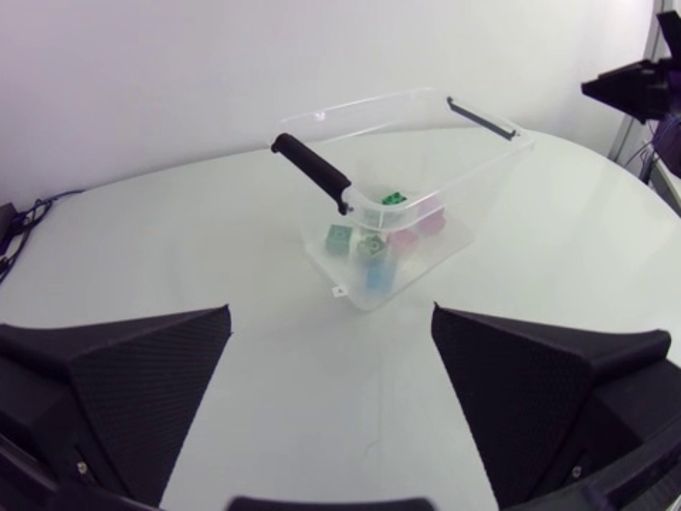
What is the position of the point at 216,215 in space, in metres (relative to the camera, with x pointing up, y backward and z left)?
(0.062, -0.481, 0.197)

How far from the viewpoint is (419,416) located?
0.290m

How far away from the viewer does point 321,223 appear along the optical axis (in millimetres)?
422

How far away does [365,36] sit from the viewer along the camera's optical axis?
20.17 inches

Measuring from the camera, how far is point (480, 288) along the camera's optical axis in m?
0.398

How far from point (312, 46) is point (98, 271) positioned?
53.6cm

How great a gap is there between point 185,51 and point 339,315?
1.653ft

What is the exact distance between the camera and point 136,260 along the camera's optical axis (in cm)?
41.1

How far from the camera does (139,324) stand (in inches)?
2.55

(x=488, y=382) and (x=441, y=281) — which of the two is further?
(x=441, y=281)

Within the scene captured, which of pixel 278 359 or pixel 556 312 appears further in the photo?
pixel 556 312

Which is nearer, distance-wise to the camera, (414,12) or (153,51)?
(153,51)

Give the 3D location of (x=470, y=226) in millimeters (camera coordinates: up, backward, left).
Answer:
(37, -408, -175)

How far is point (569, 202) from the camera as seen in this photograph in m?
0.537

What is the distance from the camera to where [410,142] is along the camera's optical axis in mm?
451

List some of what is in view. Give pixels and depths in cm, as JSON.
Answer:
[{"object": "container", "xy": [458, 213], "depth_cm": 34.5}]

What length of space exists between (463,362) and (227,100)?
1.975 feet
